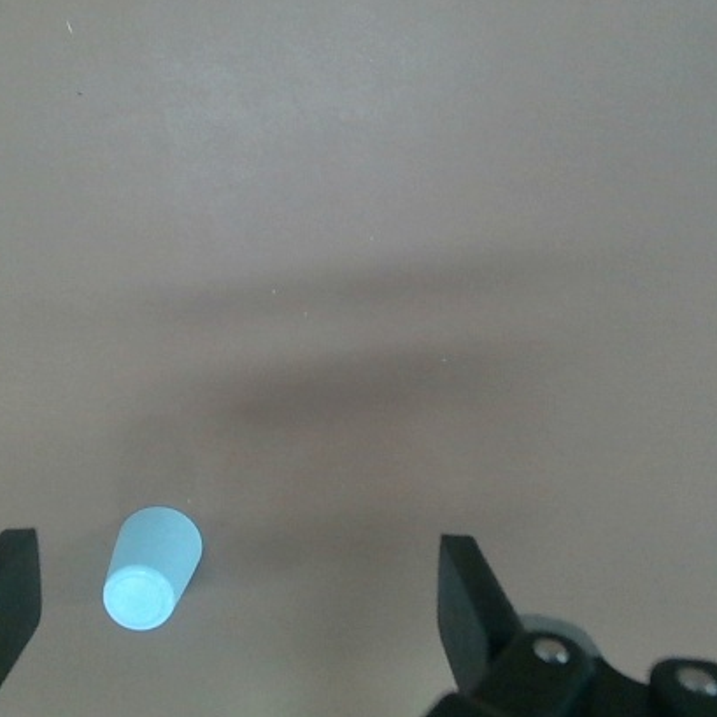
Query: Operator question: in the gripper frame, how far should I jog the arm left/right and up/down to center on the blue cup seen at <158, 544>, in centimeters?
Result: left 9.4 / down 18.6
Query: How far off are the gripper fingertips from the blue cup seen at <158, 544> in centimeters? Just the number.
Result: 42.9
